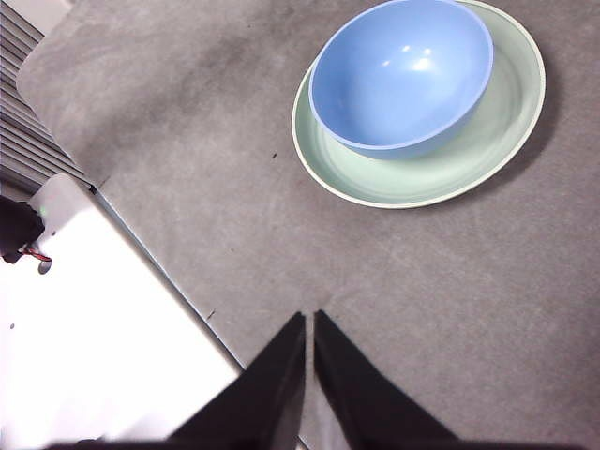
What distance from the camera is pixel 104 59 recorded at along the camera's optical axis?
56.7 centimetres

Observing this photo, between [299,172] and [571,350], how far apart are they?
0.25 metres

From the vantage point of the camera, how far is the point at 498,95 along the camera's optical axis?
337mm

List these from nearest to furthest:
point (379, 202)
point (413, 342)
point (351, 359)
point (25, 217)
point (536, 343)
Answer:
point (351, 359), point (536, 343), point (413, 342), point (379, 202), point (25, 217)

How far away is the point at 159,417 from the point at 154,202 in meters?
0.20

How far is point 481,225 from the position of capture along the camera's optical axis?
0.31 metres

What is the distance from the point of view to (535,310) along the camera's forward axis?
0.28 meters

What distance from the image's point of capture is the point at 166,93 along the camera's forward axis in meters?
0.49

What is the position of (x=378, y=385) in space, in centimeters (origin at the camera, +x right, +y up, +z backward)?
(1.4, -3.1, -8.2)

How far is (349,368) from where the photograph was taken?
0.09 metres

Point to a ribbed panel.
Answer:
(13,114)

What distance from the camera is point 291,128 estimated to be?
0.41 meters

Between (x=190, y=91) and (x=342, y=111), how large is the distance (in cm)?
20.9

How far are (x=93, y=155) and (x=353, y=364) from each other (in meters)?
0.50

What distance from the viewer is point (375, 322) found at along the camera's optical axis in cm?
31.2

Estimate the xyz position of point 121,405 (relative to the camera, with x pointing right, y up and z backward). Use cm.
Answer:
(-15.9, -15.6, -36.4)

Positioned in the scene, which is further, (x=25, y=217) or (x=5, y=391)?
(x=25, y=217)

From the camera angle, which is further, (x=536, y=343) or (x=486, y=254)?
(x=486, y=254)
